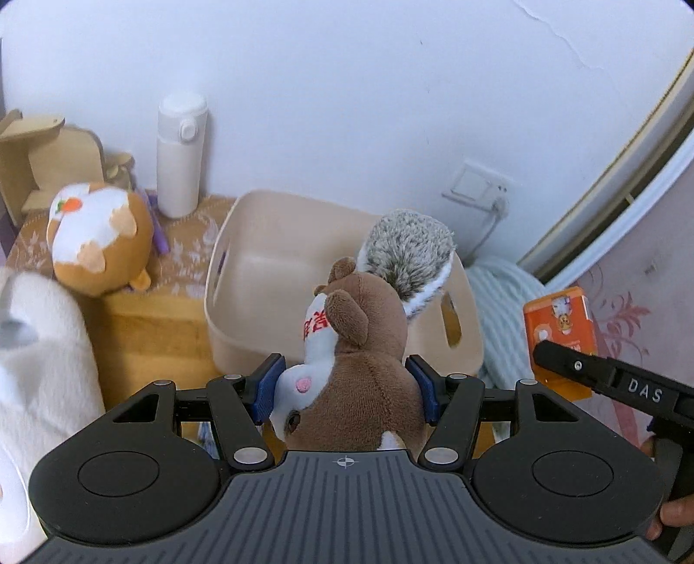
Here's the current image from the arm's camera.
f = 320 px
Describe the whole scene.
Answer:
A gripper with blue-padded tips holds a brown and white plush toy in front of a pale open bin on a wooden table. A grey fuzzy toy is at the bin, with more plush toys and a white bottle to the left. On the right, another black gripper holds an orange box, and a hand shows at the edge.
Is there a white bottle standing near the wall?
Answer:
Yes, there is.
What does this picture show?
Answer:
It shows a gripper holding a soft toy by a pale bin on a table, with other toys around it.
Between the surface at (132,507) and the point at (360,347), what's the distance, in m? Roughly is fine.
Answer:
Close to 0.09 m.
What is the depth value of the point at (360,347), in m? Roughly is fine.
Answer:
Around 0.12 m.
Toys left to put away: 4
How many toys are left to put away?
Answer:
There are 4 toys left to put away.
